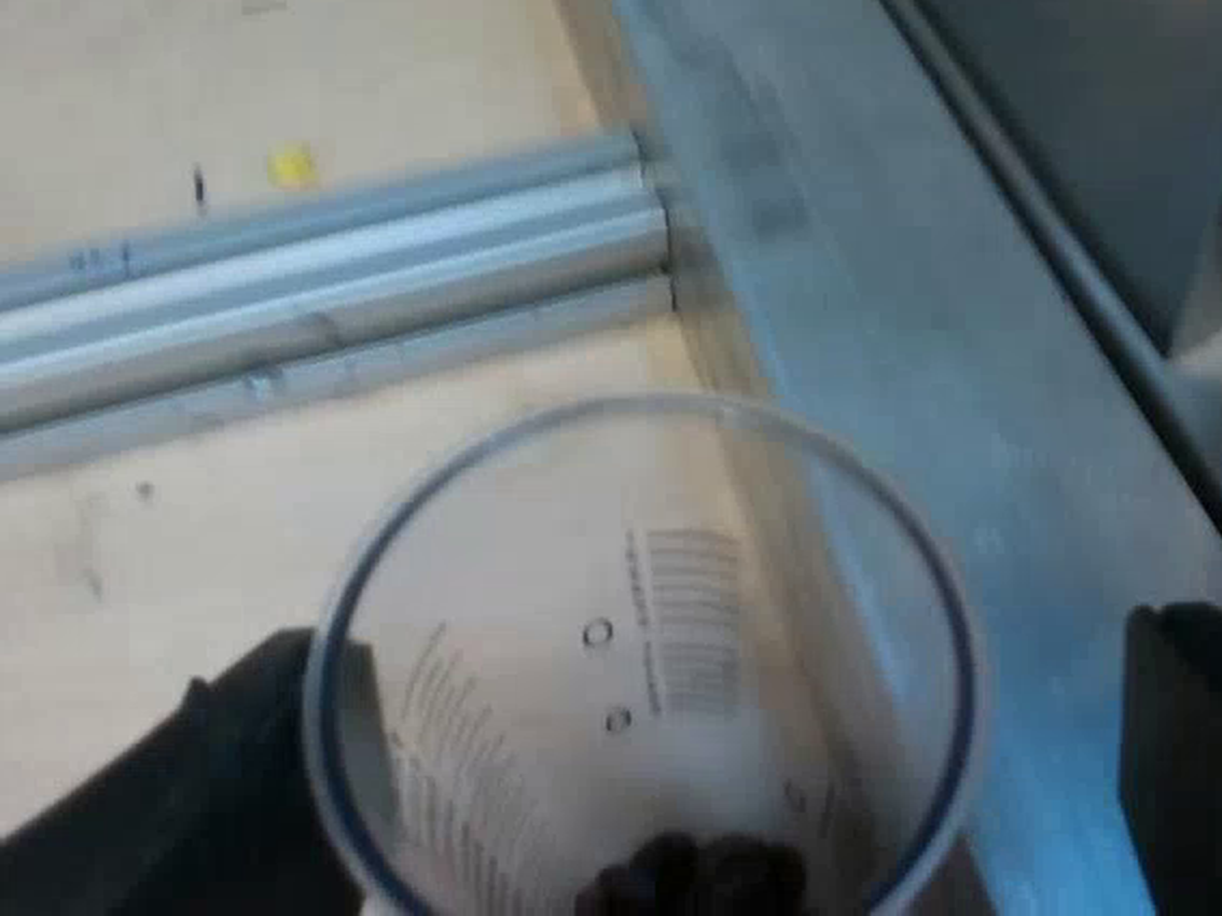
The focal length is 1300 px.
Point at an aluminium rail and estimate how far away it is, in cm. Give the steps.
Pixel: (322, 292)
Opposite edges: (297, 205), (343, 391)
Size in the image = √((343 - 297)² + (391 - 205)²) = 192 px
Physical size ≈ 3.7 cm
Distance = focal length · physical size / size in the image = 1300 · 3.7 / 192 = 25.1 cm
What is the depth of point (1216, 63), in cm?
17.1
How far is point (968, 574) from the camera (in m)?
0.18
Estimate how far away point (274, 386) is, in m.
0.25
